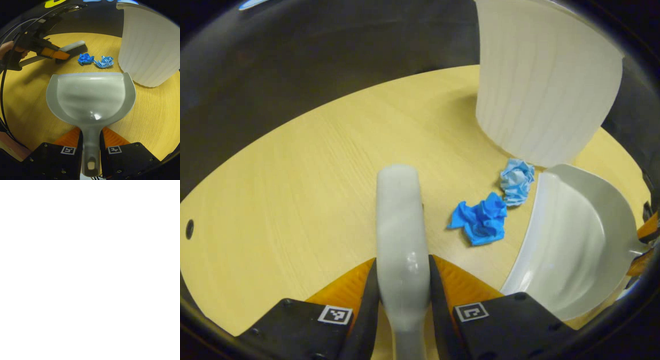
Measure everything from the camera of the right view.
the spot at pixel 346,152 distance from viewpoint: 21.6 cm
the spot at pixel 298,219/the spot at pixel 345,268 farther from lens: the spot at pixel 298,219
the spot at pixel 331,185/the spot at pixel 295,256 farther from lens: the spot at pixel 331,185
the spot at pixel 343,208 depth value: 17.4 cm
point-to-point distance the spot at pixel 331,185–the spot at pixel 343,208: 3.7 cm
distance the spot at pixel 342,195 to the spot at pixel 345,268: 8.7 cm
